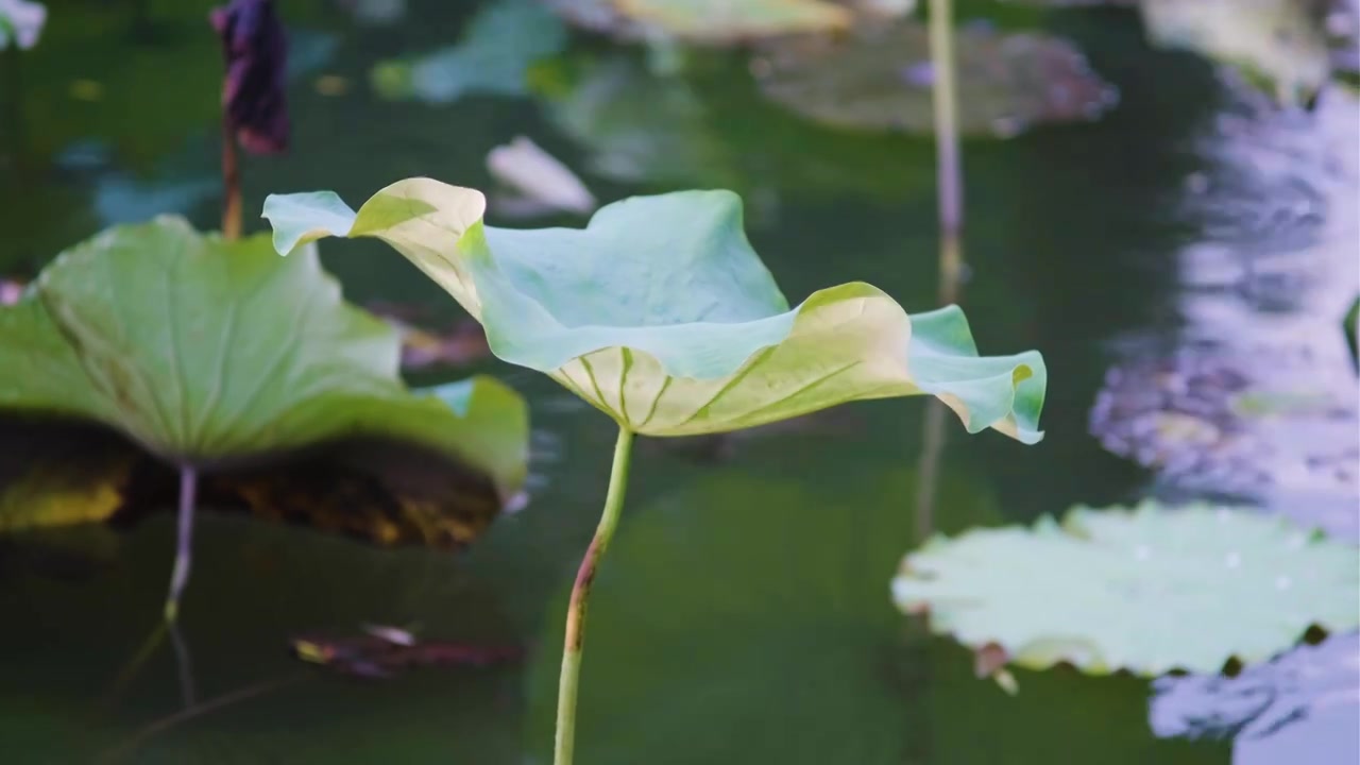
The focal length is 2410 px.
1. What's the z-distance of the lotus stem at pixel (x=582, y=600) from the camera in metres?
1.25
